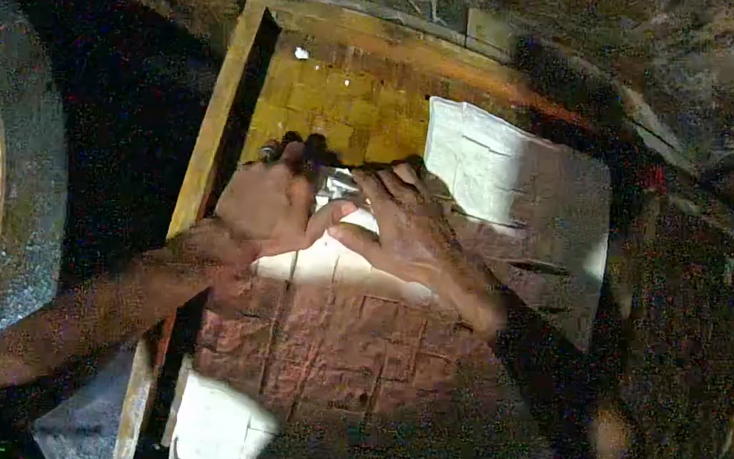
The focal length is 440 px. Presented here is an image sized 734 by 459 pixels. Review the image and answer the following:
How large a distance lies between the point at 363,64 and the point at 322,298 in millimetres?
283

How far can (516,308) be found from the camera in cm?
52.8

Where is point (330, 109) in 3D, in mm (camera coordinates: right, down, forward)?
(-40, -141, 503)

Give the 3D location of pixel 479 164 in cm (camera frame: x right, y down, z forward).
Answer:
(14.3, -7.8, 53.3)

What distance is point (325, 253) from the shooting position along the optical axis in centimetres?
47.2

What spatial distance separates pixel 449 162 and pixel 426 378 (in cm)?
25.2

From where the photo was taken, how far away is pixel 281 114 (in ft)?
1.602

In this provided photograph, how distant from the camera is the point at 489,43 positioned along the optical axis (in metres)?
0.805

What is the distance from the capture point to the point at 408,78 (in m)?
0.531

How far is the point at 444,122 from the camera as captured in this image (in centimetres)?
52.1

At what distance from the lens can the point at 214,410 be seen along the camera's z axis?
0.428 meters

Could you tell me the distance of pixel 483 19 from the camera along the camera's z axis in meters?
0.796

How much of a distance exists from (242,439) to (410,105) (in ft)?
1.445

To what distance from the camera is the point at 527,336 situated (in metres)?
0.530

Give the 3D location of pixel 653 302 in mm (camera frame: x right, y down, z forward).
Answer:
(474, 115, 591)
